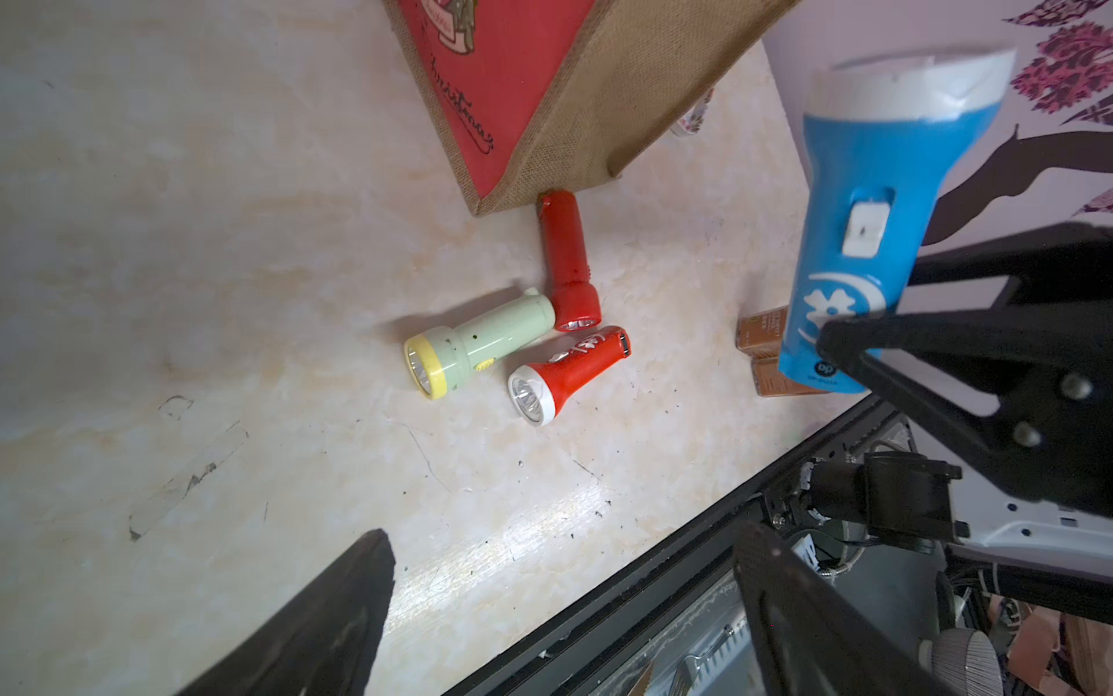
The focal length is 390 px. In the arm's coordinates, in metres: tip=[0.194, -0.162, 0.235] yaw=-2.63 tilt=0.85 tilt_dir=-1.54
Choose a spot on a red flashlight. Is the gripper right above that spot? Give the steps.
Red flashlight: pixel (542, 385)
Where the gripper would land: (419, 481)
Offset right in the image: about 0.078 m
Offset up in the image: about 0.065 m
Image right, in the arm's axes = (cos(yaw), sin(yaw)) = (cos(-2.63), sin(-2.63)) = (-0.872, -0.490)
Image up, in the arm's axes = (-sin(yaw), cos(yaw)) = (0.490, -0.872)
Move = offset right * image right + offset up * image up = 0.078 * (-0.872, -0.490) + 0.065 * (0.490, -0.872) = (-0.036, -0.095) m
New position = tip + move = (0.194, -0.162) + (-0.036, -0.095) = (0.158, -0.257) m
Length of the move = sqrt((-0.036)^2 + (-0.095)^2) = 0.102 m
Lined up (within 0.02 m)? 0.102 >= 0.02, so no
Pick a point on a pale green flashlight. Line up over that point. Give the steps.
Pale green flashlight: pixel (446, 354)
Where the gripper would land: (419, 481)
Offset right in the image: about 0.004 m
Offset up in the image: about 0.081 m
Image right, in the arm's axes = (cos(yaw), sin(yaw)) = (cos(-2.63), sin(-2.63)) = (-0.872, -0.490)
Image up, in the arm's axes = (-sin(yaw), cos(yaw)) = (0.490, -0.872)
Move = offset right * image right + offset up * image up = 0.004 * (-0.872, -0.490) + 0.081 * (0.490, -0.872) = (0.036, -0.073) m
New position = tip + move = (0.194, -0.162) + (0.036, -0.073) = (0.230, -0.235) m
Length of the move = sqrt(0.036^2 + (-0.073)^2) = 0.081 m
Lined up before the move (within 0.02 m)? 0.081 >= 0.02, so no
